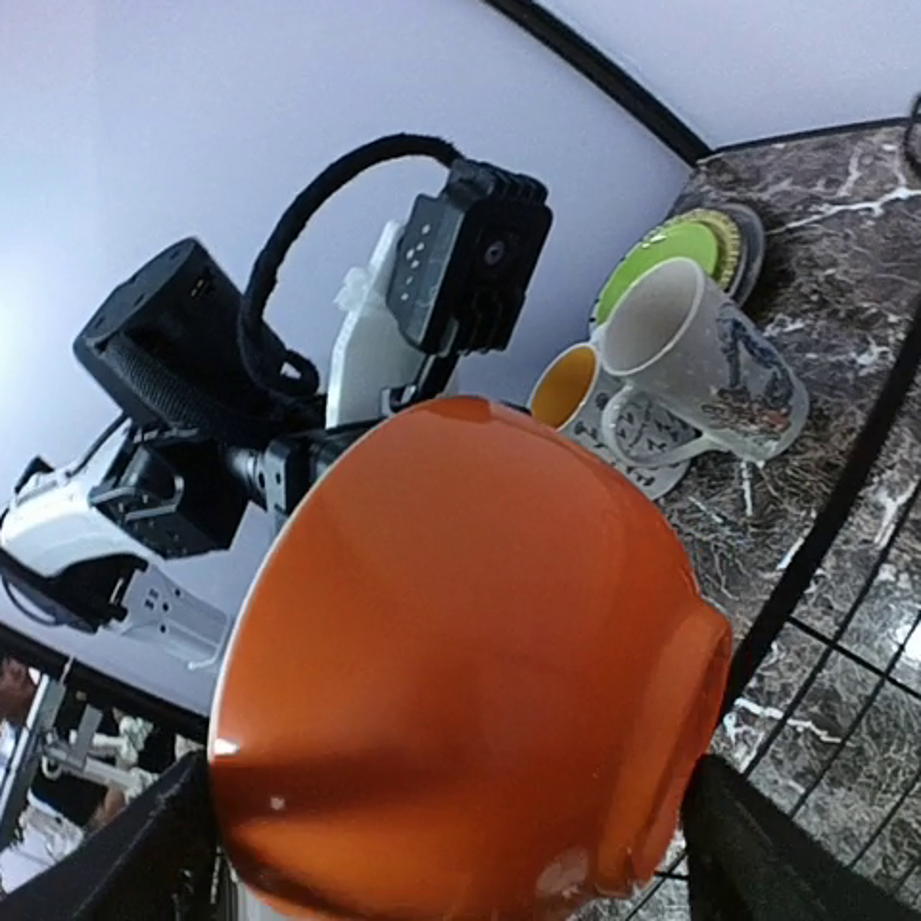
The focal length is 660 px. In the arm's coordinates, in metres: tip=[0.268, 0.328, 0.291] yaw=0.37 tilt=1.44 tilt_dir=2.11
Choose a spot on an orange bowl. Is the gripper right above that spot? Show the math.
Orange bowl: at (472, 682)
Spot straight below the gripper: (454, 795)
Error right in the image ≈ 0.022 m
Error up in the image ≈ 0.004 m
Image right, in the arm's axes = (cos(yaw), sin(yaw)) = (cos(0.37), sin(0.37)) = (0.932, 0.362)
Image up, in the arm's axes = (-sin(yaw), cos(yaw)) = (-0.362, 0.932)
Move = error right × image right + error up × image up = 0.022 × (0.932, 0.362) + 0.004 × (-0.362, 0.932) = (0.019, 0.012) m
Goal = tip + move = (0.268, 0.328) + (0.019, 0.012) = (0.287, 0.340) m
Length of the move = √(0.019² + 0.012²) = 0.022 m
Lined up (within 0.02 m)? 0.022 ≥ 0.02, so no
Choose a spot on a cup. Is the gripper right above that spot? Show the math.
Cup: at (676, 340)
Spot straight below the gripper: (454, 795)
Error right in the image ≈ 0.021 m
Error up in the image ≈ 0.289 m
Image right, in the arm's axes = (cos(yaw), sin(yaw)) = (cos(0.37), sin(0.37)) = (0.932, 0.362)
Image up, in the arm's axes = (-sin(yaw), cos(yaw)) = (-0.362, 0.932)
Move = error right × image right + error up × image up = 0.021 × (0.932, 0.362) + 0.289 × (-0.362, 0.932) = (-0.085, 0.277) m
Goal = tip + move = (0.268, 0.328) + (-0.085, 0.277) = (0.183, 0.605) m
Length of the move = √((-0.085)² + 0.277²) = 0.290 m
Lined up (within 0.02 m)? 0.290 ≥ 0.02, so no
